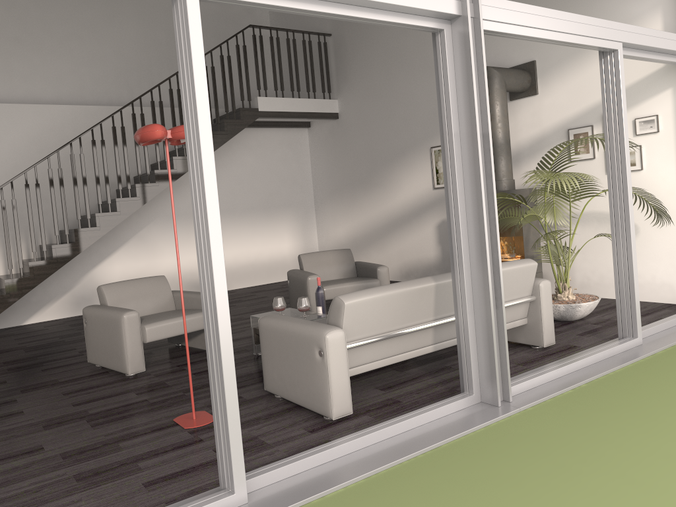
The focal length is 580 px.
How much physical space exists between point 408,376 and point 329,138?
657cm

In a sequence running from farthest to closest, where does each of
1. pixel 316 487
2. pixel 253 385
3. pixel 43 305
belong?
pixel 43 305
pixel 253 385
pixel 316 487

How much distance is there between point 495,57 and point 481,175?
4.38m

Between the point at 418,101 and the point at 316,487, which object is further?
the point at 418,101

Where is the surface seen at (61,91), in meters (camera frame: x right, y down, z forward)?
(-4.35, -2.19, 9.19)

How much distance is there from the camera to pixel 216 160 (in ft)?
31.5

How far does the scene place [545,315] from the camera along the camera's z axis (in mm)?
4403

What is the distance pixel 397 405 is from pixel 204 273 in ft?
5.45

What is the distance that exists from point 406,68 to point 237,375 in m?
5.45

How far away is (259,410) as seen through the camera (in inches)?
144

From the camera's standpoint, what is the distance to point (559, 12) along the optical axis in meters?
3.77

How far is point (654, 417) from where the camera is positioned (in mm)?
3015

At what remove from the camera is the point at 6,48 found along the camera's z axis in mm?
8769

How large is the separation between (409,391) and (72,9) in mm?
8565

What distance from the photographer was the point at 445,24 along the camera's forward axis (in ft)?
10.8

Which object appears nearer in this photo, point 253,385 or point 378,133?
point 253,385

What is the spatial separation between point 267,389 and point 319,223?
6786mm

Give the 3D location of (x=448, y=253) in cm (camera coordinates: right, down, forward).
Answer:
(152, 31, 804)

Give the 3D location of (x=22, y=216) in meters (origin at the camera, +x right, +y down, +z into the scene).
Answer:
(-4.30, -0.20, 7.97)

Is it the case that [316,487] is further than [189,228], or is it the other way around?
[189,228]

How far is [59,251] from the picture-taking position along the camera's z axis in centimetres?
733

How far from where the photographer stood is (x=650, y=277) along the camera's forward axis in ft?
19.1

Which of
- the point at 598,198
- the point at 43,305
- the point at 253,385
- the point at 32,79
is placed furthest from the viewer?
the point at 32,79
